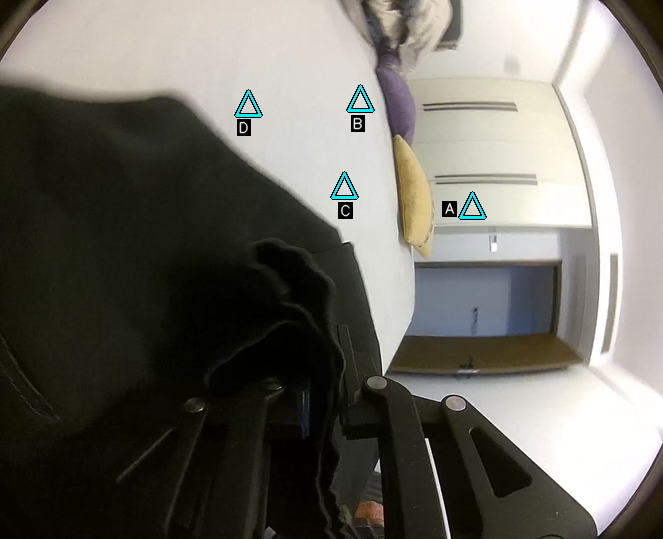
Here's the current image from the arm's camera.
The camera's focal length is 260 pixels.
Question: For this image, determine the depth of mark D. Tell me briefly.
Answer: Roughly 0.178 metres.

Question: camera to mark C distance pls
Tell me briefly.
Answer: It's 0.383 metres away.

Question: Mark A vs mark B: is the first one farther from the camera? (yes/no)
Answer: Yes.

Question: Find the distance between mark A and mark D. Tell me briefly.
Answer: They're about 2.908 metres apart.

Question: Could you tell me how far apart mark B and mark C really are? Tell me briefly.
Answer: I'd say 0.330 metres.

